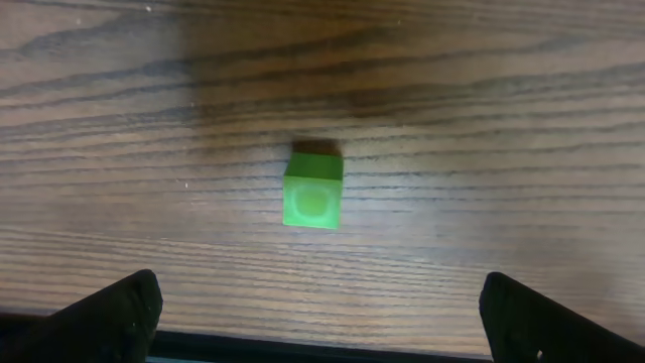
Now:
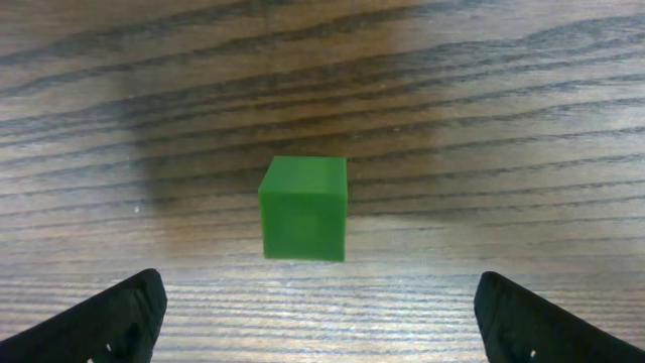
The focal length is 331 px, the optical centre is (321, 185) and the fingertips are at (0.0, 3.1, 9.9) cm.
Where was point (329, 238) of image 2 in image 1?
[328, 213]
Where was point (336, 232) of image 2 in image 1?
[333, 209]
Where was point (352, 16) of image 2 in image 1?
[353, 62]
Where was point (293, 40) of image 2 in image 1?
[311, 75]
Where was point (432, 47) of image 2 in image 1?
[405, 86]
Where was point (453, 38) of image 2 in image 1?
[420, 80]
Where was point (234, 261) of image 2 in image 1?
[255, 228]
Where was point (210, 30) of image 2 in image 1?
[253, 64]
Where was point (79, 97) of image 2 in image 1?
[155, 103]
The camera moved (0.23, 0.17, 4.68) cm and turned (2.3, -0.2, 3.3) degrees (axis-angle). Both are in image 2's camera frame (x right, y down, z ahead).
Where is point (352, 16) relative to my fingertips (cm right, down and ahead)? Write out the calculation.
Same point in image 1: (353, 62)
Lens distortion: small
Without the rotation = (353, 62) rotated by (-2.3, 0.2, -3.3) degrees = (347, 75)
Parallax in y = 75 - 16 = 59 px
Pixels from centre = 75 - 185 = -110 px
Depth = (focal length × move down - pixels from centre × move ahead) / parallax = (331 × 0.17 - (-110) × 4.68) / 59 = (56.27 - (-514.8)) / 59 = 571.07 / 59 = 9.7 cm
Right of the camera = (x - centre x) × depth / focal length = (352 - 321) × 9.7 / 331 = 0.9 cm
Down from the camera = (y - centre y) × depth / focal length = (16 - 185) × 9.7 / 331 = -5.0 cm
From the fingertips = (right, down, depth) - fingertips = (0.9, -5.0, 9.7) - (0.0, 3.1, 9.9) = (0.9, -8.1, -0.2) cm
Is that point where the fingertips would close? no
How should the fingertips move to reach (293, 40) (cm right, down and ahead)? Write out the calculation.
Same point in image 1: (311, 75)
Lens distortion: small
Without the rotation = (311, 75) rotated by (-2.3, 0.2, -3.3) degrees = (306, 90)
Parallax in y = 90 - 40 = 50 px
Pixels from centre = 90 - 185 = -95 px
Depth = (focal length × move down - pixels from centre × move ahead) / parallax = (331 × 0.17 - (-95) × 4.68) / 50 = (56.27 - (-444.6)) / 50 = 500.87 / 50 = 10.0 cm
Right of the camera = (x - centre x) × depth / focal length = (293 - 321) × 10.0 / 331 = -0.8 cm
Down from the camera = (y - centre y) × depth / focal length = (40 - 185) × 10.0 / 331 = -4.4 cm
From the fingertips = (right, down, depth) - fingertips = (-0.8, -4.4, 10.0) - (0.0, 3.1, 9.9) = (-0.8, -7.5, 0.1) cm
Is that point where the fingertips would close? no
